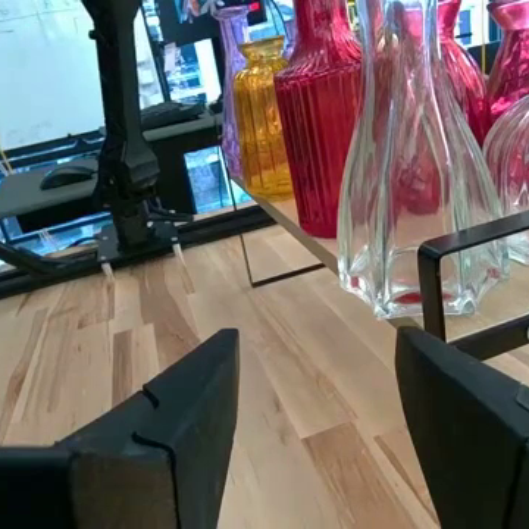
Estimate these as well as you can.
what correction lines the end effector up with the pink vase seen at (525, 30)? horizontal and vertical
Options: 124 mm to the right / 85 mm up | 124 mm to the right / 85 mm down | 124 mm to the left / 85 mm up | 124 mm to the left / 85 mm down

124 mm to the right / 85 mm up

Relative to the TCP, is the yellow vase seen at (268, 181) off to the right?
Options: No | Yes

No

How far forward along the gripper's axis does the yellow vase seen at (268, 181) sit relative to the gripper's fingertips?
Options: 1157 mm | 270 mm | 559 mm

270 mm

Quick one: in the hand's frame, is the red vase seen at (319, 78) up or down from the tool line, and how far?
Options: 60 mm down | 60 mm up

60 mm up

